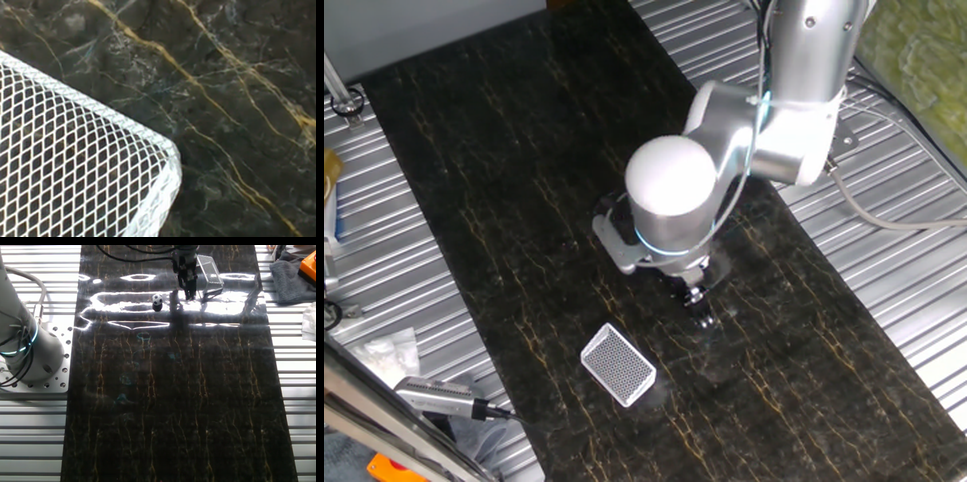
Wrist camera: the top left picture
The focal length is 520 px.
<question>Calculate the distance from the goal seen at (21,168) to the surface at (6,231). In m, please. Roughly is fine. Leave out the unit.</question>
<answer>0.03</answer>
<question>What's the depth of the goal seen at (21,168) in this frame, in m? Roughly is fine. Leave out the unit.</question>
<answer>0.24</answer>
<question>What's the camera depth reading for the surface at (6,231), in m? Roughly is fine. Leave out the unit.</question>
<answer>0.25</answer>
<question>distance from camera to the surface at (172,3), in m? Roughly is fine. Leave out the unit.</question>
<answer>0.23</answer>
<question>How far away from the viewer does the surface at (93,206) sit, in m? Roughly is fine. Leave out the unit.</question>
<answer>0.25</answer>
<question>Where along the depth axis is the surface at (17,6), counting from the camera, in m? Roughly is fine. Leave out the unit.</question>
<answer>0.22</answer>
